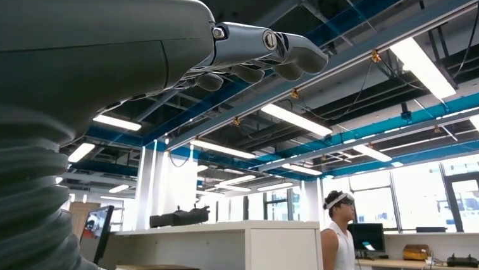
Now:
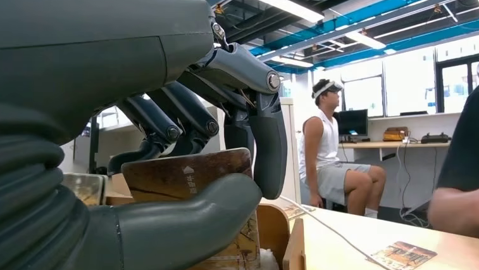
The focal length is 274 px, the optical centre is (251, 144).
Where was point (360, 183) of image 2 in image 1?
out of view
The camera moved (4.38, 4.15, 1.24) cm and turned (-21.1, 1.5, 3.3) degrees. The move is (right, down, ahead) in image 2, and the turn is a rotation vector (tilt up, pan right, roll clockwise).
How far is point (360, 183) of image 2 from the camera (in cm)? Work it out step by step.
Same point in image 1: out of view, so can't triangulate
Depth by eye ≈ 188.8 cm
